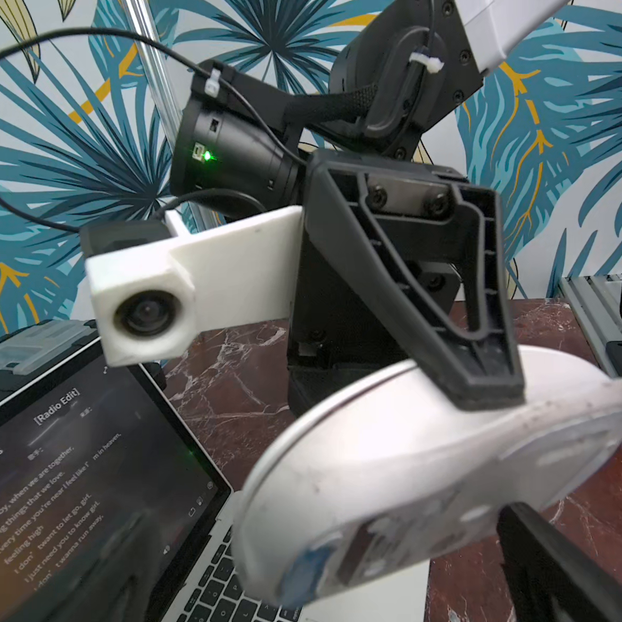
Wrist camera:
In the wrist camera's image, what's the vertical gap between the laptop @ 54,521 and the gripper's pointing direction, in centimetres?
Down by 15.7 cm
Relative to my fingertips, how far to the side is the laptop @ 54,521, in centimetres?
Left by 20.1 cm
I want to know how far the laptop @ 54,521 is from the camera. (in centimetres)
Around 26.2 cm
